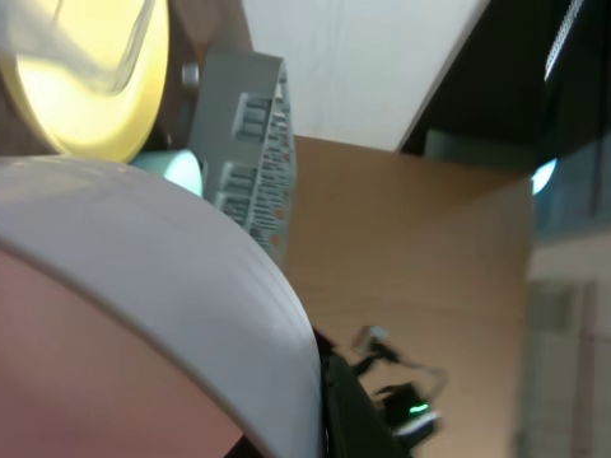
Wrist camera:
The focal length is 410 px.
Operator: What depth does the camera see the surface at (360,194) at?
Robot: roughly 116 centimetres
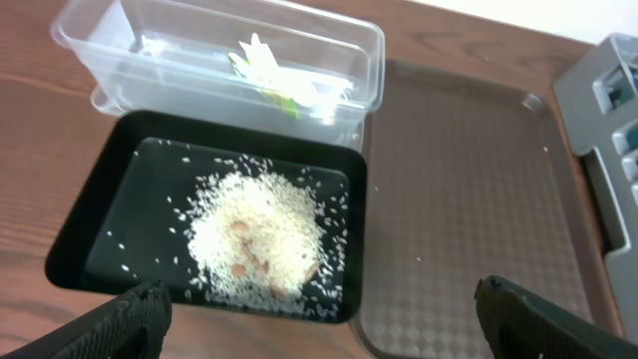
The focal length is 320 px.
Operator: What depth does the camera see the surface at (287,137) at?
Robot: roughly 36 centimetres
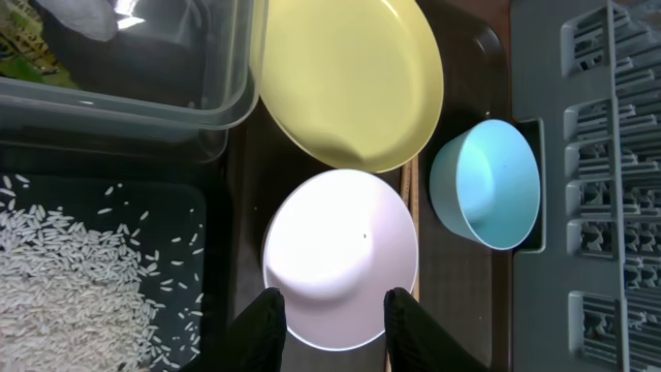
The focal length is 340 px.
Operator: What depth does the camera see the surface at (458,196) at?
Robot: roughly 28 centimetres
